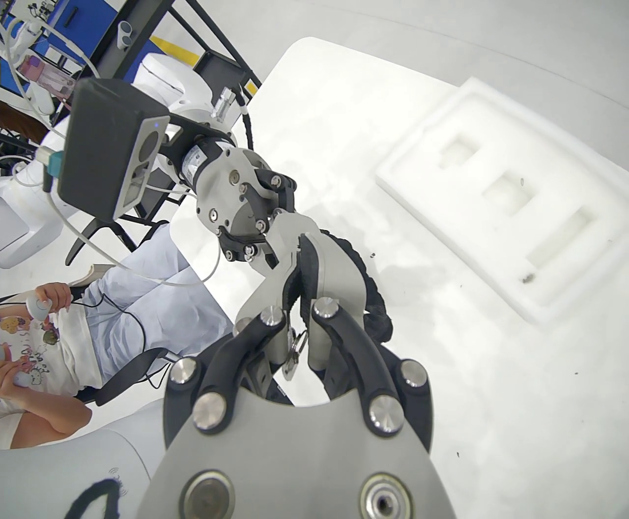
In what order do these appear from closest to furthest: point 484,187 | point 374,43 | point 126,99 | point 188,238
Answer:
1. point 126,99
2. point 484,187
3. point 188,238
4. point 374,43

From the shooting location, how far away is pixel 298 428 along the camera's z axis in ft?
0.179

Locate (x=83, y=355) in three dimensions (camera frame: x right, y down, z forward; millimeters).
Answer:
(-596, 295, 605)

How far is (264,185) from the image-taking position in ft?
0.589

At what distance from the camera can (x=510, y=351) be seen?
298 millimetres

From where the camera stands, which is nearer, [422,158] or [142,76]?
[142,76]

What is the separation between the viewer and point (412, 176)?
0.356 metres

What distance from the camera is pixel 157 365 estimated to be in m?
0.684

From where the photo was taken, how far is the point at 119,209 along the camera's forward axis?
0.133 m

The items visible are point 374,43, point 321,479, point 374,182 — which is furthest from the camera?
point 374,43

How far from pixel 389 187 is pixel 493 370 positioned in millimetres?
304

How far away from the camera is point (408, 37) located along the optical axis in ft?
3.603

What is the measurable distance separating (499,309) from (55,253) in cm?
330.7

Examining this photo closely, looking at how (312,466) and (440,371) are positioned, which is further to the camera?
(440,371)

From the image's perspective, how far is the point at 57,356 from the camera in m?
0.582

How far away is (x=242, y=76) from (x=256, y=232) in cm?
99.8

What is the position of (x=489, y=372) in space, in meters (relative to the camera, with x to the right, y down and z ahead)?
(0.259, 0.174, 0.304)

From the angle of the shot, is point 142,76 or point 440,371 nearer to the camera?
point 142,76

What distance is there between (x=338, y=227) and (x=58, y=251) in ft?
9.817

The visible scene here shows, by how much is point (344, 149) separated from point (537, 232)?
0.329 m

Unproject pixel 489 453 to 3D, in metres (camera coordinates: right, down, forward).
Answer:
(0.256, 0.283, 0.284)

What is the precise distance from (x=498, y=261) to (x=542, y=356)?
0.141 meters

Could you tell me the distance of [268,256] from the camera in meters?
0.184
